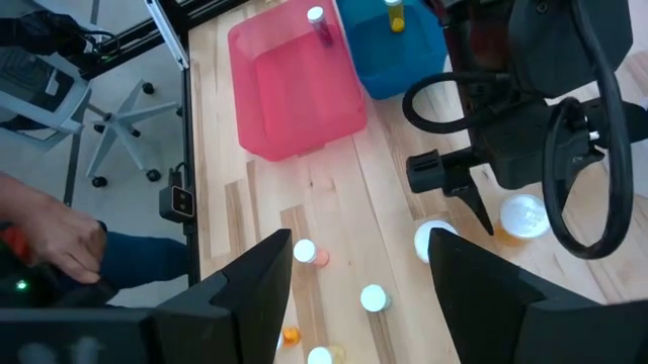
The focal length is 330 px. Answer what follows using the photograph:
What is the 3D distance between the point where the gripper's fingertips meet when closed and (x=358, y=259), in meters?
0.325

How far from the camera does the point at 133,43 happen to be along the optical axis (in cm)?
75.1

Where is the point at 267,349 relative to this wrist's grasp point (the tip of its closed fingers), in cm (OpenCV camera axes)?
(-2.5, 2.2, -2.8)

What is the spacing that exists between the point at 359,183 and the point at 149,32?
0.643 metres

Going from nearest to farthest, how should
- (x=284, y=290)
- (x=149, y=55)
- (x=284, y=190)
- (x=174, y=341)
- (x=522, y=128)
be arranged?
(x=174, y=341), (x=284, y=290), (x=522, y=128), (x=284, y=190), (x=149, y=55)

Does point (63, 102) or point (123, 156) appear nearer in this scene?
point (63, 102)

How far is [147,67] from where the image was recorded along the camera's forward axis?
2162mm

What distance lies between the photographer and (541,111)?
9.34 inches

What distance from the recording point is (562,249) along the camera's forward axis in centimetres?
35.5

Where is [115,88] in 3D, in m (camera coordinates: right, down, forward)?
(-1.400, -0.651, 2.181)

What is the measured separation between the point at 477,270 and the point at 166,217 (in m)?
0.498

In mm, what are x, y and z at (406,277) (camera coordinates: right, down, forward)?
(99, 112, 396)

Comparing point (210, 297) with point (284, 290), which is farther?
point (284, 290)

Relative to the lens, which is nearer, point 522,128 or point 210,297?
point 210,297

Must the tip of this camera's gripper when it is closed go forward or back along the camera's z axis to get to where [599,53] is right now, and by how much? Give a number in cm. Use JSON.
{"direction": "forward", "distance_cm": 6.1}

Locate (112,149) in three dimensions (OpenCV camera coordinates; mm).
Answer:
(-1281, -219, 1968)

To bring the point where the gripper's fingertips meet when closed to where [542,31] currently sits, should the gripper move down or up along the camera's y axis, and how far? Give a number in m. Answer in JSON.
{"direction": "up", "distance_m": 0.103}

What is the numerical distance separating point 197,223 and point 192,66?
13.68 inches

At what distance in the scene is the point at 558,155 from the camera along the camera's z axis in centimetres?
22.3

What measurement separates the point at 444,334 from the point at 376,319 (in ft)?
0.256

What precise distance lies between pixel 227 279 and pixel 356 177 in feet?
1.321

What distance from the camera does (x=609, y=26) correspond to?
17.5cm

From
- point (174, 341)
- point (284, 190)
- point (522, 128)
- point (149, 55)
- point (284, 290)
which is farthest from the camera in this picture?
point (149, 55)

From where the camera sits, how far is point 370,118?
493 millimetres

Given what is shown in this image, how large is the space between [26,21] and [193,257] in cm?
58.4

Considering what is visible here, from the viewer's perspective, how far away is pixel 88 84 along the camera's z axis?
4.836 feet

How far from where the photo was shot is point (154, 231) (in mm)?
1635
